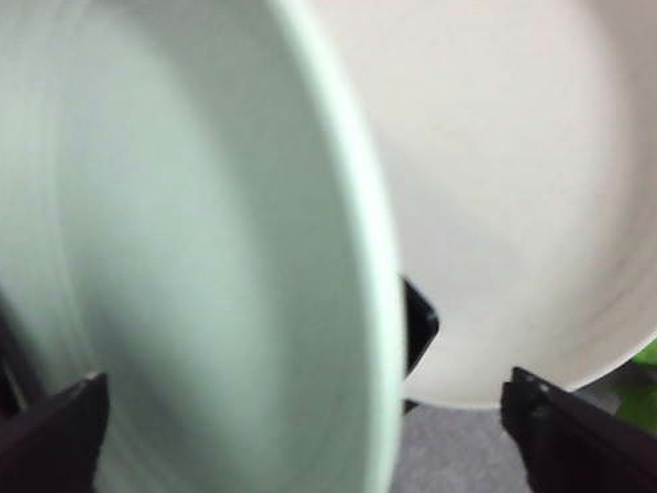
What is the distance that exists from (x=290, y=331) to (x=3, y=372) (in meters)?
0.124

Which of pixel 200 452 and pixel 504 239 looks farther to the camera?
pixel 504 239

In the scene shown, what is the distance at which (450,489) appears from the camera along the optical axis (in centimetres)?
25.7

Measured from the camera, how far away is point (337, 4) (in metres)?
0.246

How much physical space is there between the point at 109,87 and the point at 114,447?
0.109 metres

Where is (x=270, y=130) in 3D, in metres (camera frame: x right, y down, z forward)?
(-0.011, -0.023, 0.117)

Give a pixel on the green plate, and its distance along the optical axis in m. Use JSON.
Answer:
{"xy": [168, 283], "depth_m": 0.160}

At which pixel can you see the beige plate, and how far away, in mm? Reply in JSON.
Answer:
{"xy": [537, 150], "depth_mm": 218}

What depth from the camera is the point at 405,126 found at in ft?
0.804

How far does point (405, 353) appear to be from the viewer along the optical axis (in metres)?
0.217

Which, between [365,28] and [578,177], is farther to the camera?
[365,28]

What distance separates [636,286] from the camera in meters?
0.191

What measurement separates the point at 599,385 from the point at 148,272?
0.756 ft

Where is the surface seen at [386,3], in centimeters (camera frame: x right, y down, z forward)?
(2.3, -9.6, 24.3)

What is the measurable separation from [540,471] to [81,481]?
0.296ft

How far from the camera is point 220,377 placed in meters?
0.149

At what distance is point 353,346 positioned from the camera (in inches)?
4.01

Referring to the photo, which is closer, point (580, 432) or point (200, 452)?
point (580, 432)

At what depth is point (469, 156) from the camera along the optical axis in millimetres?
232
